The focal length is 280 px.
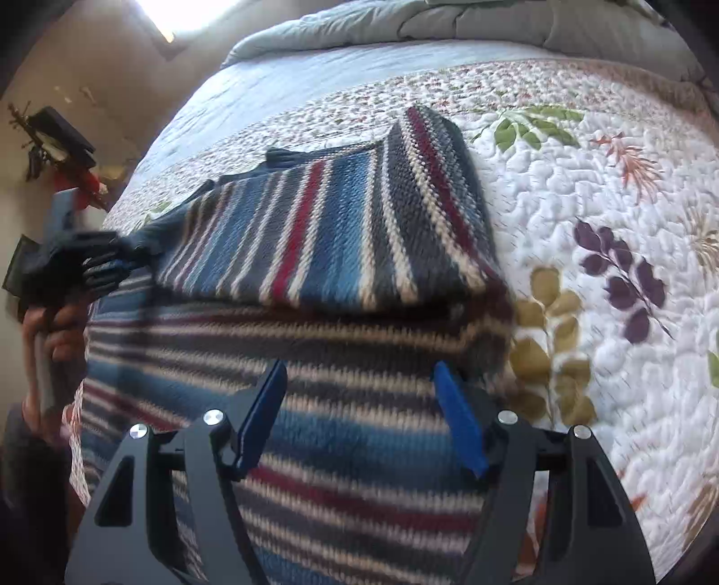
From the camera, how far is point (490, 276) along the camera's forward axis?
120 millimetres

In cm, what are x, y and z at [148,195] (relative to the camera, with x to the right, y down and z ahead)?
(-50.0, -23.4, 47.5)

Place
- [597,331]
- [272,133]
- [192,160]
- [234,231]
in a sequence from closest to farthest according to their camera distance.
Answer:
[597,331] → [234,231] → [272,133] → [192,160]

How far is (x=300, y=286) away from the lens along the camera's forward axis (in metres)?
0.169

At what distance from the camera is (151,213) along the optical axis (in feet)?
1.332

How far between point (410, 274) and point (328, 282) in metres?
0.052

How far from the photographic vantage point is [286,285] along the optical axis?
0.173 meters

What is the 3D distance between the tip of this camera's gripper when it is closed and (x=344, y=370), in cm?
2.2

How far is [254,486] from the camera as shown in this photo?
136mm

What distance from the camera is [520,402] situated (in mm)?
116

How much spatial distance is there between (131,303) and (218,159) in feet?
0.955

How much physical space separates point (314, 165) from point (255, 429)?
9.25 inches

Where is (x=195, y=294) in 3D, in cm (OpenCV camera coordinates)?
(-14.5, -0.1, 21.0)

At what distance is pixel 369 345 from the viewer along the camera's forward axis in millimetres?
150

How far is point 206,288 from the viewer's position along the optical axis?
20.5 cm

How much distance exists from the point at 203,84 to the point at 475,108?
1394 mm

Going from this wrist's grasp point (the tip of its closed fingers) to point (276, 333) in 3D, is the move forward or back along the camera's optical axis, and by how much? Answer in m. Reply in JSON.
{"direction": "forward", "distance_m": 0.045}

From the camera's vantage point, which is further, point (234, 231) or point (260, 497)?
point (234, 231)

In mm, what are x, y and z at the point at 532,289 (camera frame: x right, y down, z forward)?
(99, -3, 138)

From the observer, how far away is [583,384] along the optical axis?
0.342 ft

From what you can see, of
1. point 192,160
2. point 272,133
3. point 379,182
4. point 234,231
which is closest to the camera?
point 379,182

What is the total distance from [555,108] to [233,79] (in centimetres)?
107.8

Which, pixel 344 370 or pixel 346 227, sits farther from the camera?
pixel 346 227

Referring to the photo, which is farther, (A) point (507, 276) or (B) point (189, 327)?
(B) point (189, 327)

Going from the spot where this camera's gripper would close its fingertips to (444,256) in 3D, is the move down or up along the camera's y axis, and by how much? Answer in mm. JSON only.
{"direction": "up", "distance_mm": 55}

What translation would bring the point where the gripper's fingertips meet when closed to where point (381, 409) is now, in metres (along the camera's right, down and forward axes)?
(0.009, 0.022, 0.004)
